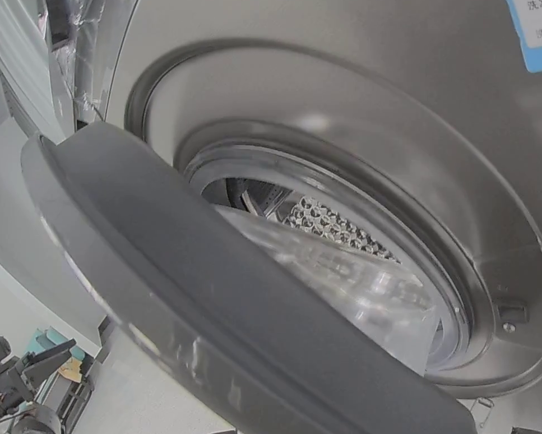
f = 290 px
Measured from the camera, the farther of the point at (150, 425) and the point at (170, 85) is the point at (150, 425).
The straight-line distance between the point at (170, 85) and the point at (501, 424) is 19.8 in.
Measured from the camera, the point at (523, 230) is 3.6 in away.
